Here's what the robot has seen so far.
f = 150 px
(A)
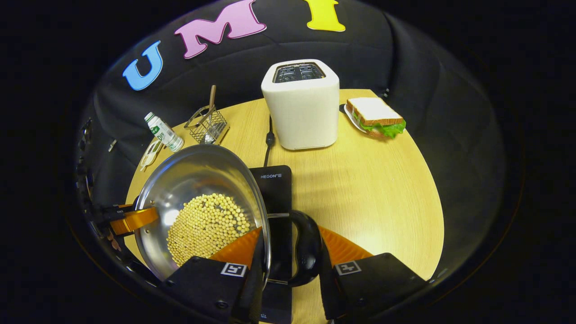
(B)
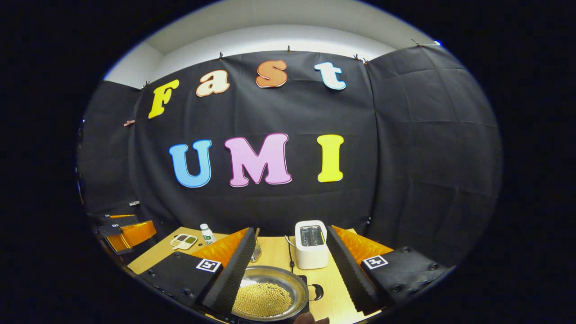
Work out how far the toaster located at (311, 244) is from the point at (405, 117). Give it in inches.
37.2 inches
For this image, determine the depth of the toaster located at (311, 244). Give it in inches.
17.4 inches
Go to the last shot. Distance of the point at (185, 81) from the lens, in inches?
26.9 inches
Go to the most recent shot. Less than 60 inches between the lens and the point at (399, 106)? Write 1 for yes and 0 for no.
1
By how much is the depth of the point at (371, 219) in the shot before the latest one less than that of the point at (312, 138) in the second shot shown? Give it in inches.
25.0 inches
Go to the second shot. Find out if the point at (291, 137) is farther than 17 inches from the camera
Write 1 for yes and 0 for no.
1
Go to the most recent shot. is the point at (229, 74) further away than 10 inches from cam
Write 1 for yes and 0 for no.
1
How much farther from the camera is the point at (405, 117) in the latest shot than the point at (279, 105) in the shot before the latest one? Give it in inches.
17.2 inches
